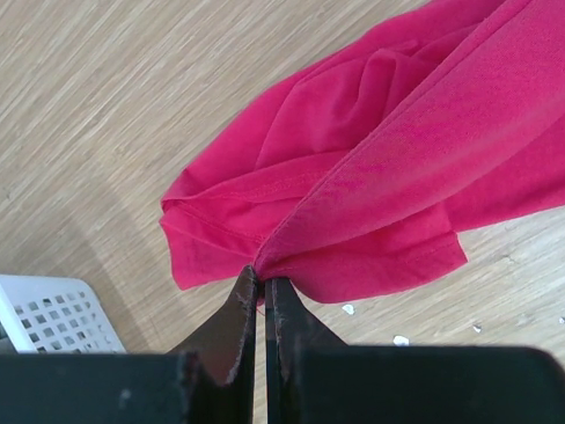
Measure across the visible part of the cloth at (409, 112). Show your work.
Physical size ≈ 12.6 cm
Opposite edges: (372, 29), (463, 229)
Size in pixels = √((463 - 372)² + (229 - 29)²) = 220 px
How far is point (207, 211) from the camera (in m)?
0.313
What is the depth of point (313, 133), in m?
0.281
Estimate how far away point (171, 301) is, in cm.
35.5
